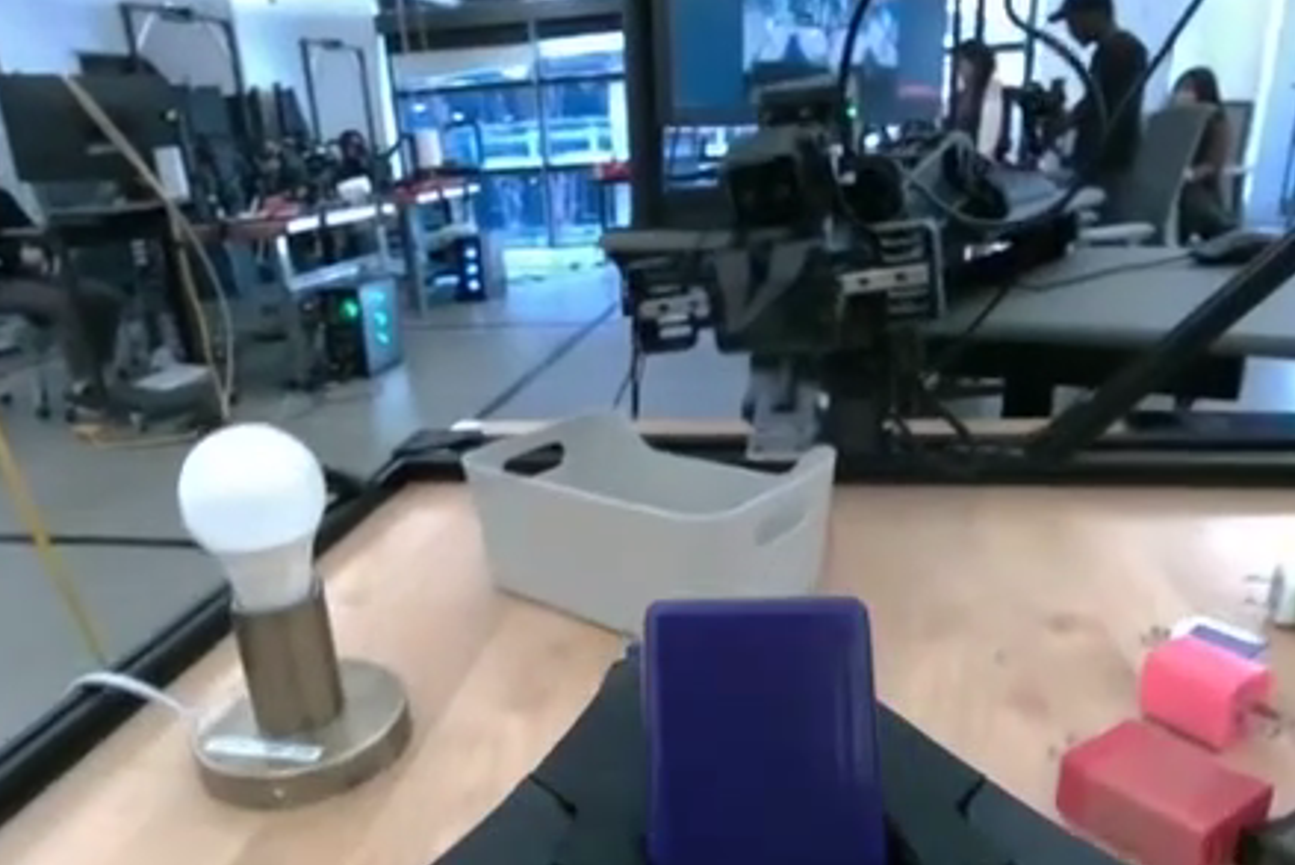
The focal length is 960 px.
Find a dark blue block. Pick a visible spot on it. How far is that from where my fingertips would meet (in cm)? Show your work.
Where the fingertips would meet: pixel (719, 693), depth ≈ 11.0 cm
Dark blue block: pixel (756, 665), depth ≈ 7.1 cm
Ahead = object depth - fingertip depth = 7.1 - 11.0 = -3.9 cm
Right of the fingertips ≈ -0.1 cm
Down from the fingertips ≈ -0.9 cm
Distance = √(ahead² + right² + down²) = √((-3.9)² + (-0.1)² + (-0.9)²) = 4.0 cm
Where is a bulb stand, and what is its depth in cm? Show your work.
Pixel: (311, 736)
Opposite edges: (200, 732), (384, 670)
Apparent size = √((384 - 200)² + (732 - 670)²) = 194 px
Actual size ≈ 8.7 cm
Distance from the camera = focal length · actual size / apparent size = 960 · 8.7 / 194 = 43.1 cm
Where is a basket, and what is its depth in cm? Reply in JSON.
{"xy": [626, 526], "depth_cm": 50.4}
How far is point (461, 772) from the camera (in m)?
0.43
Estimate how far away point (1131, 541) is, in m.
0.62
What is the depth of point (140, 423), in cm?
400.2
